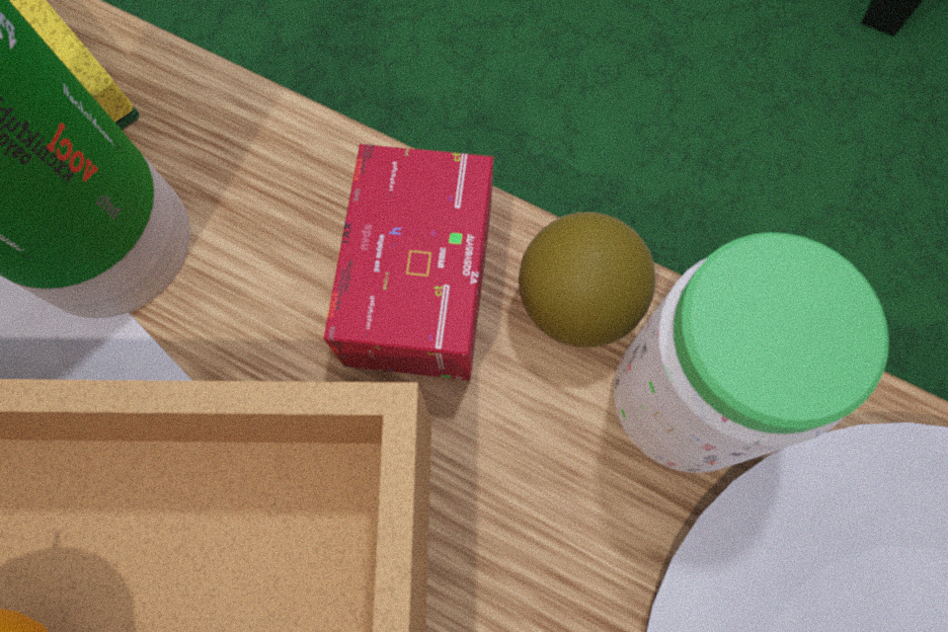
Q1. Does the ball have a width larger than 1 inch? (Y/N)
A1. Y

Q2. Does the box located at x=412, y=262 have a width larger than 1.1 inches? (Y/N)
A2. Y

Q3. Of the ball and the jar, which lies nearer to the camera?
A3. the jar

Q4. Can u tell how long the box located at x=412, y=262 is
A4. 3.7 inches

